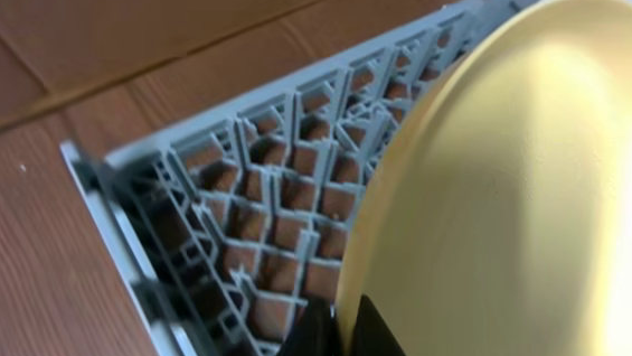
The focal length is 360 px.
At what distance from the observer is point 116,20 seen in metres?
0.345

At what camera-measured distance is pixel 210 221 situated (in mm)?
330

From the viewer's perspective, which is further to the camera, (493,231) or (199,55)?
(199,55)

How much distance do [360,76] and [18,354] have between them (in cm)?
39.4

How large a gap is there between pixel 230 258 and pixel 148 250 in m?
0.067

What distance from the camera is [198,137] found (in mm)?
349

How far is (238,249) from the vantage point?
326 mm

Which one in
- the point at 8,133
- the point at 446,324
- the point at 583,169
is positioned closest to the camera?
the point at 446,324

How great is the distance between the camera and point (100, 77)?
38.3 cm

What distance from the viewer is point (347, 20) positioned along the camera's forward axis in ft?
1.527

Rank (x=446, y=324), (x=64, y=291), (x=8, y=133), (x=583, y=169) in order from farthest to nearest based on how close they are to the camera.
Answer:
(x=8, y=133)
(x=64, y=291)
(x=583, y=169)
(x=446, y=324)

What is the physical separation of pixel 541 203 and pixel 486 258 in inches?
1.47

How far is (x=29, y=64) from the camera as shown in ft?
1.087

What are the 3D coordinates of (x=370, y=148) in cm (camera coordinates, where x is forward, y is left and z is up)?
(35.9, -5.5, 2.9)

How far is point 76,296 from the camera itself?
0.994ft

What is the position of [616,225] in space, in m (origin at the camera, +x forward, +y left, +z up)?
(0.158, -0.138, -0.022)

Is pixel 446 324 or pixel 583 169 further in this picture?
pixel 583 169

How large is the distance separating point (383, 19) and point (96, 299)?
0.442 metres

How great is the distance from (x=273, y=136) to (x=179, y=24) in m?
0.155

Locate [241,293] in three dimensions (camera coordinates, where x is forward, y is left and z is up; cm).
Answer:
(30.3, 6.2, -9.6)

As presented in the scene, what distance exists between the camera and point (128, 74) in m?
0.396

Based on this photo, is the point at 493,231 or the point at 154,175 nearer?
the point at 493,231

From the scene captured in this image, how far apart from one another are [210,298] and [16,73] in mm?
262
